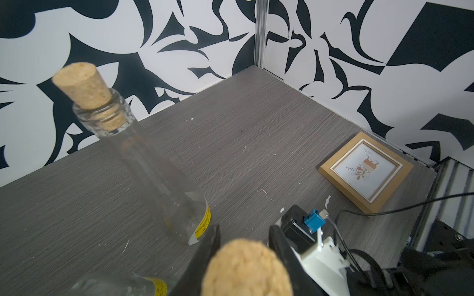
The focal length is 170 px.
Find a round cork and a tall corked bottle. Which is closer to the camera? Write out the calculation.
Round cork: pixel (246, 268), depth ≈ 6.1 cm
Tall corked bottle: pixel (173, 198), depth ≈ 19.8 cm
Depths: 6.1 < 19.8
Closer to the camera: round cork
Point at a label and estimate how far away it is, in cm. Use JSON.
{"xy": [160, 285], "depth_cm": 22.0}
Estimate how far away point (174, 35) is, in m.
0.51
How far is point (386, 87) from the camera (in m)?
0.49
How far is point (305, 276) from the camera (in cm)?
6.2
